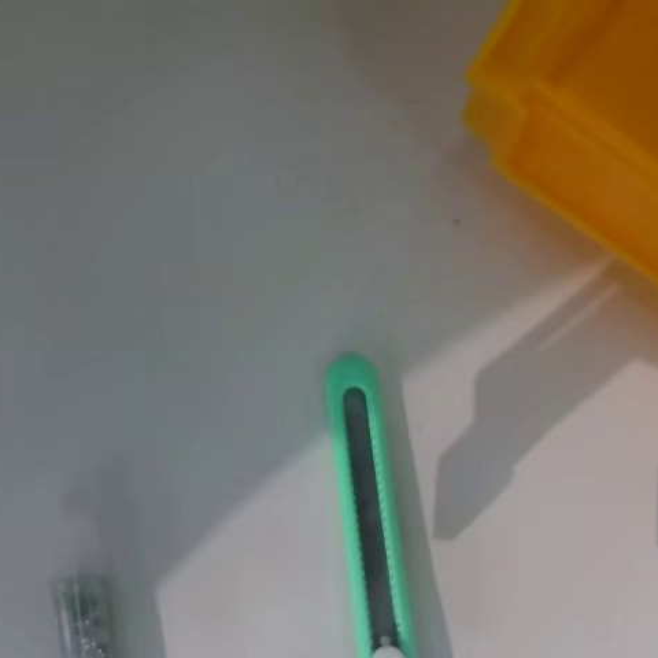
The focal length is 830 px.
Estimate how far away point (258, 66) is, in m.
0.26
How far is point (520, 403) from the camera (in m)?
0.24
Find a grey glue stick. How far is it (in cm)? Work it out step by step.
Location: (82, 612)
Endpoints: (58, 619), (111, 614)
Size in the image = √((111 - 58)² + (619 - 614)²) = 53 px
Actual size ≈ 1.5 cm
Distance = focal length × actual size / size in the image = 830 × 1.5 / 53 = 23.5 cm
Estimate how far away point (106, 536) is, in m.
0.24
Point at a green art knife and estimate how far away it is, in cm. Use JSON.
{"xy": [369, 522], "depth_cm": 22.9}
